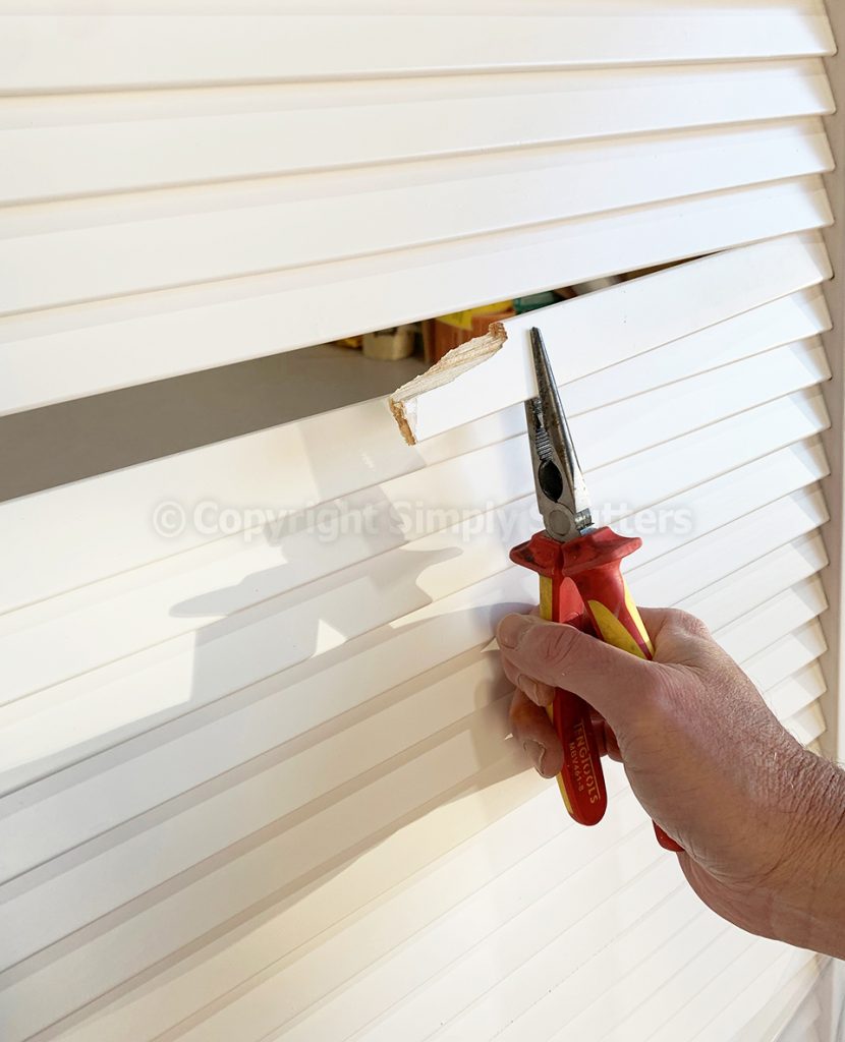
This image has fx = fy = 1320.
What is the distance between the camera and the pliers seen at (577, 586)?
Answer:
Roughly 520 mm
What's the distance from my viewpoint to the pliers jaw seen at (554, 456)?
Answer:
Roughly 516 mm
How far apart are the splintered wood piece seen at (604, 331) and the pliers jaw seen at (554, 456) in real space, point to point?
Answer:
Roughly 70 mm
